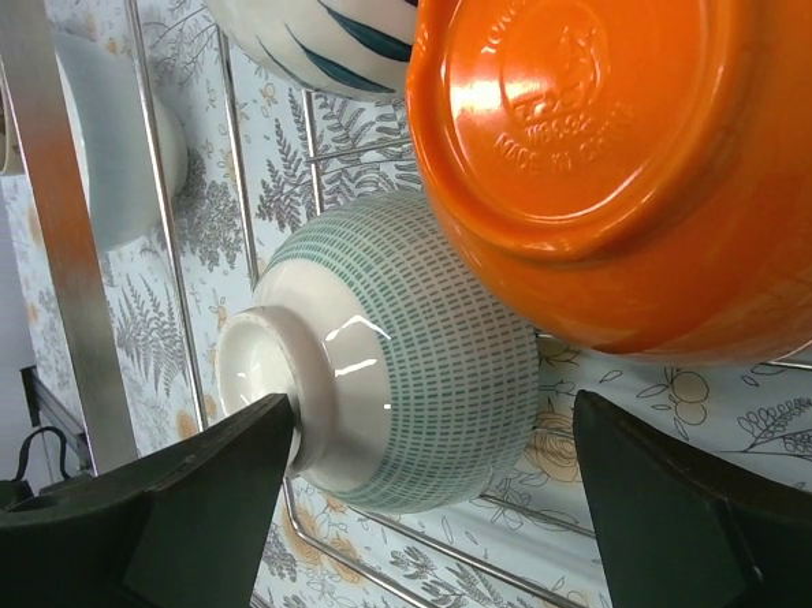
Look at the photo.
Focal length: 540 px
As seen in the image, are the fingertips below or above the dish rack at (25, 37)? In the image, the fingertips are below the dish rack at (25, 37).
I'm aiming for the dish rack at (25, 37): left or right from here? I'm going with left.
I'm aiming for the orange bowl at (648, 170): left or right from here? I'm going with right.
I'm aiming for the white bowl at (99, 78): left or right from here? I'm going with left.
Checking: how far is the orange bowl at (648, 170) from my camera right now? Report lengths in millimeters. I'd say 70 mm.
